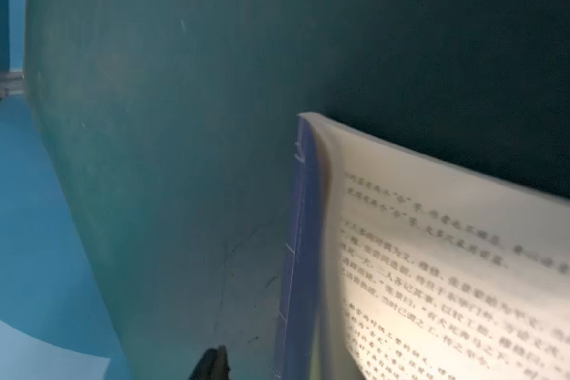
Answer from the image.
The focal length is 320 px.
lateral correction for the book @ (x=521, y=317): Right.
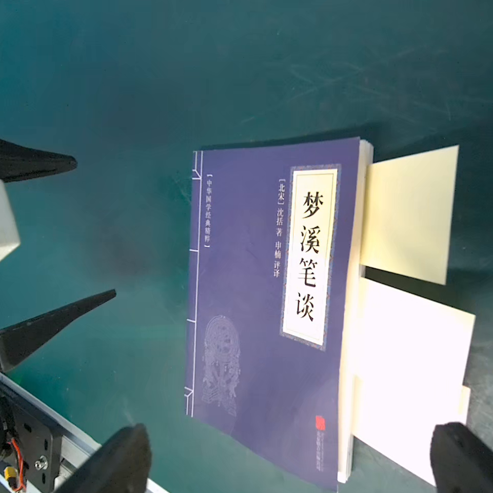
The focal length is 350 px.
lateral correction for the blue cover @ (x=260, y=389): Left.
